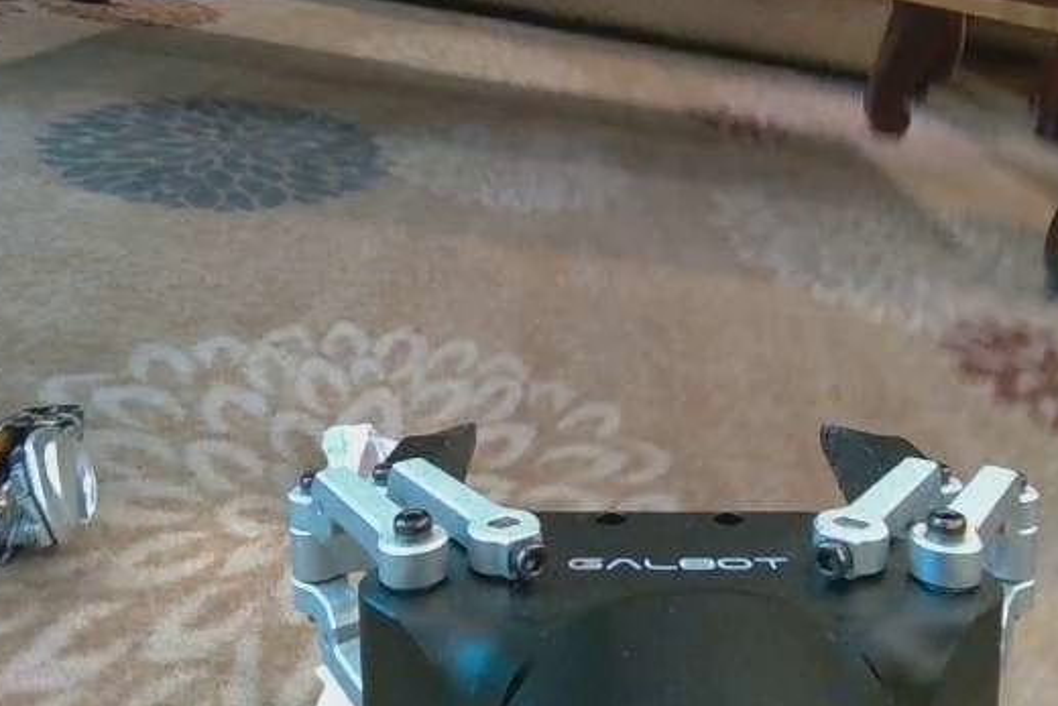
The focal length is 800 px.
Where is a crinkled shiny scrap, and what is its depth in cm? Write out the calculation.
Position in the image: (27, 479)
Endpoints: (15, 414), (42, 550)
Size in the image = sqrt((42 - 15)^2 + (550 - 414)^2) = 139 px
Physical size ≈ 7.2 cm
Depth = focal length * physical size / size in the image = 800 * 7.2 / 139 = 41.4 cm
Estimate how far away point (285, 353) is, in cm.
60.0
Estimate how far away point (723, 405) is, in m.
0.64
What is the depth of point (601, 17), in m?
1.96
